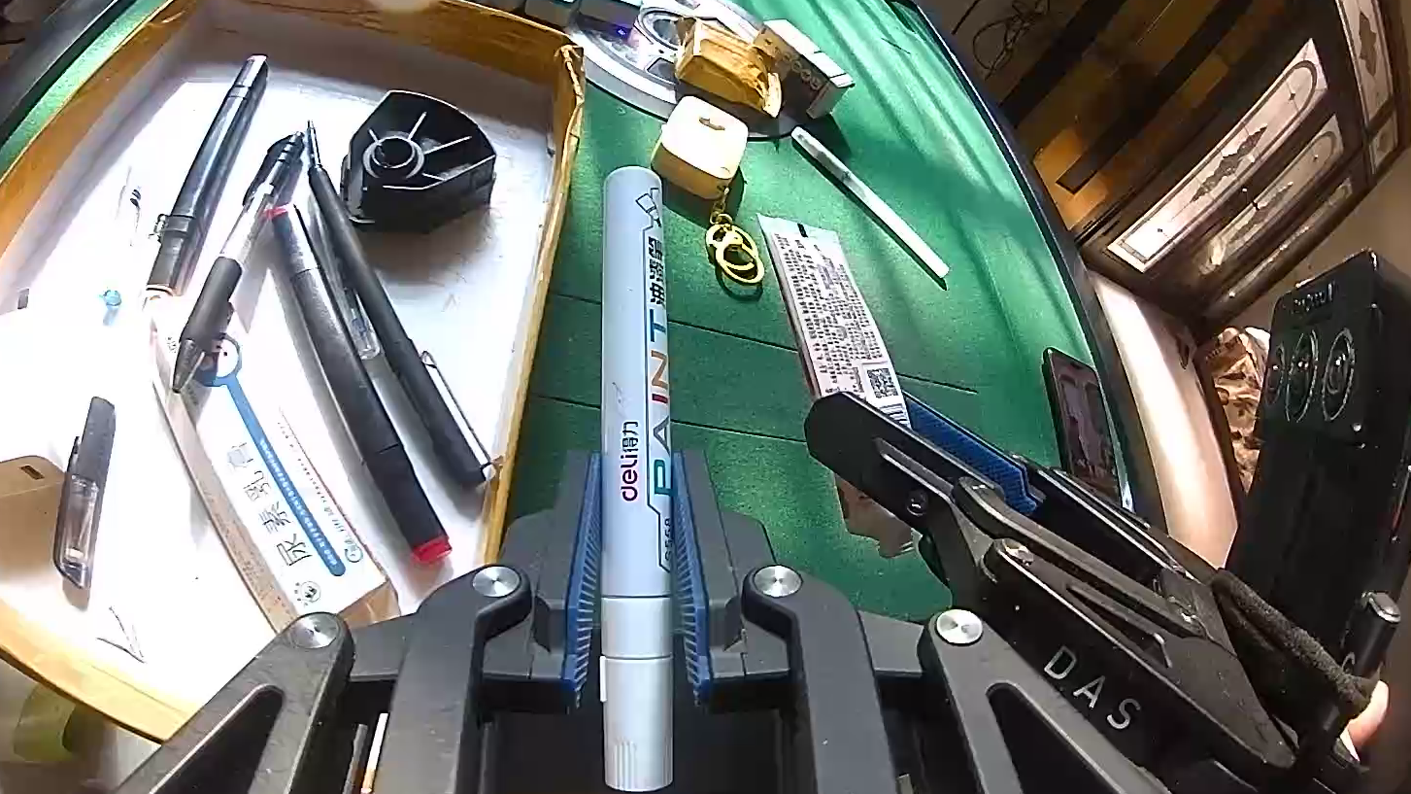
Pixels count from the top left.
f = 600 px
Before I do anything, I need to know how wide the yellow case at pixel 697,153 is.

1.8 inches.

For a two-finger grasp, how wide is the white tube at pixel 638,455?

0.5 inches.

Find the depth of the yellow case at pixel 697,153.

12.2 inches.

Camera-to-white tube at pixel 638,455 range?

4.5 inches.

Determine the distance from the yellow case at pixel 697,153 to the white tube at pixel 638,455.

9.0 inches.

